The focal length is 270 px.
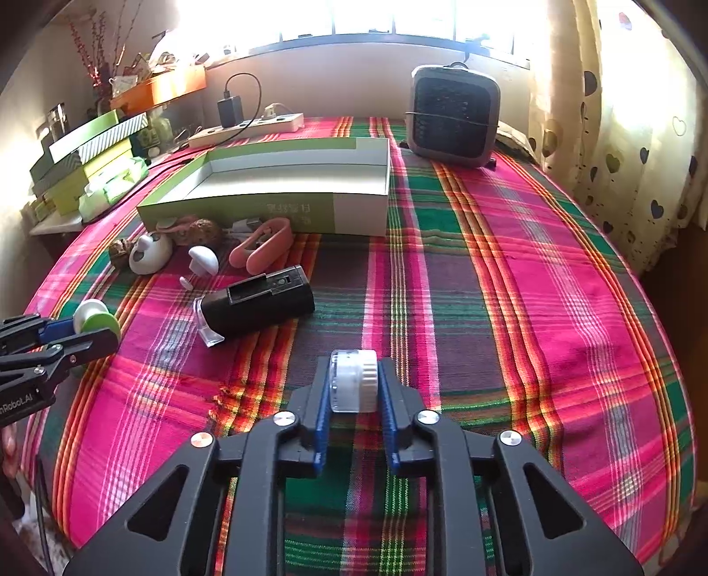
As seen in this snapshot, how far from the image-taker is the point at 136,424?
102 millimetres

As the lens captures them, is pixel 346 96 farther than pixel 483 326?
Yes

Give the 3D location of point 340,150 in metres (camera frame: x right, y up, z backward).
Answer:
(-0.014, 0.168, -0.282)

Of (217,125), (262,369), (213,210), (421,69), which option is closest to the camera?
(262,369)

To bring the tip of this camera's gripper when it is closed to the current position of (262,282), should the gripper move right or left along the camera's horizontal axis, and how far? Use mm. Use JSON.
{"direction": "left", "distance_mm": 49}

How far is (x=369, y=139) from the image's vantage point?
0.268m

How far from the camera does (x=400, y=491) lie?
8.9 cm

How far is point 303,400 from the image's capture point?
0.289 feet

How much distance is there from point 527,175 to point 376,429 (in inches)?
15.83

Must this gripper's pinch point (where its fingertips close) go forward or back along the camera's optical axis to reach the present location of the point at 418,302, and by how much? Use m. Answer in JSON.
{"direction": "forward", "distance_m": 0.029}

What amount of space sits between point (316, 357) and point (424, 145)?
0.299 meters

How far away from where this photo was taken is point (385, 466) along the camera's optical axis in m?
0.097

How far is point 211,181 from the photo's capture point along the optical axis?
291mm

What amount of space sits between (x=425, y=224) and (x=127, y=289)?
25.8cm

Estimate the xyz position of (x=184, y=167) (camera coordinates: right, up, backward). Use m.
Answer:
(-0.200, 0.154, -0.253)

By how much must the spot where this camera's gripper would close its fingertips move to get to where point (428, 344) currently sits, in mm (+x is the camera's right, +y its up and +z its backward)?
(39, 12, -10)

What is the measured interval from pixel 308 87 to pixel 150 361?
2.186ft

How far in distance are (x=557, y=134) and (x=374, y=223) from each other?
1.319 feet

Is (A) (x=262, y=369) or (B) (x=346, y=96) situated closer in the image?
(A) (x=262, y=369)

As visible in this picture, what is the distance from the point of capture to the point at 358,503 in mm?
86

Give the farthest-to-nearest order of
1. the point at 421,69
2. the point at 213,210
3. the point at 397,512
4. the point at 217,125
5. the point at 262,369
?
1. the point at 217,125
2. the point at 421,69
3. the point at 213,210
4. the point at 262,369
5. the point at 397,512

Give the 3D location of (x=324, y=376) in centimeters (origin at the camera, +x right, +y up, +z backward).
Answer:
(-1.1, -3.0, -10.1)

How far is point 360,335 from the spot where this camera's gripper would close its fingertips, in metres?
0.022

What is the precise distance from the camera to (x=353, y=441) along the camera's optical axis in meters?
0.105

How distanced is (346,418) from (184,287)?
0.476ft

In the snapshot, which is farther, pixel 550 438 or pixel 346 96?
pixel 346 96

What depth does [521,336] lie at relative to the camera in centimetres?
13.8
